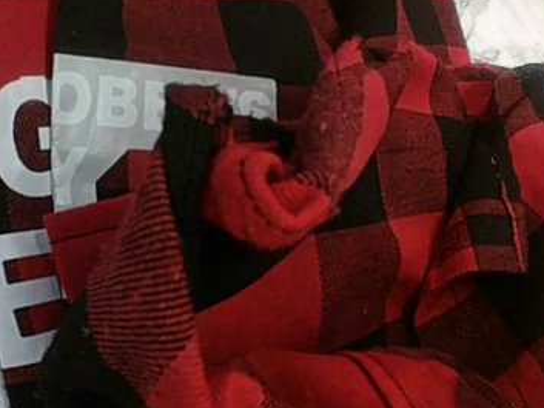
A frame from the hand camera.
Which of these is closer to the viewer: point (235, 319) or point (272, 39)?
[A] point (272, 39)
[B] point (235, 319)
B
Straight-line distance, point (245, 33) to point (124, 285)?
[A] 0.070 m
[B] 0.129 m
B
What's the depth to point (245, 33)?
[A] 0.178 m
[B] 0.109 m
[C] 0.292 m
A
